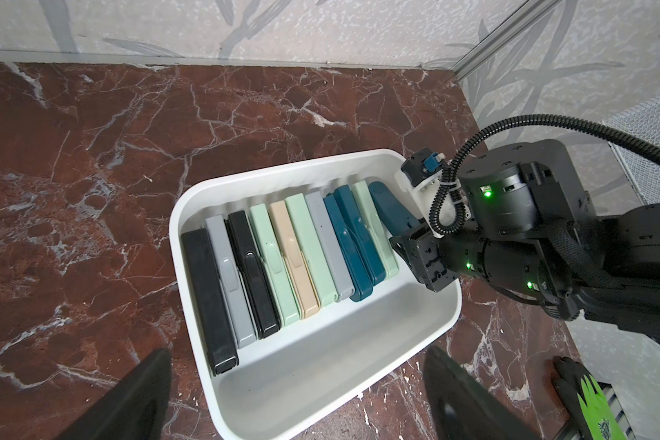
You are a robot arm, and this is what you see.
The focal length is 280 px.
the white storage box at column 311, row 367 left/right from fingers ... right 1.8 centimeters
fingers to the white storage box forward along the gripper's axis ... 15.6 centimeters
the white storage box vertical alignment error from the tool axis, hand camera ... down 23.0 centimeters
